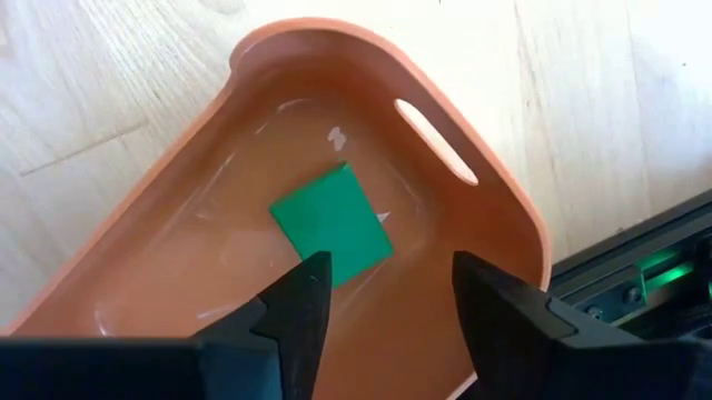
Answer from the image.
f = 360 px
Q1. How much should the claw move across and up or down to aim at the green block?
A1. Aligning the claw with the green block in the tool frame takes 0.023 metres to the left and 0.002 metres up.

Q2. Say whether the orange bin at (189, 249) is less than 0.1 metres from the pincer tips.
A2. Yes.

Q3. The green block: still ahead of the fingertips after they advance 0.06 metres in the direction they face?
A3. No.

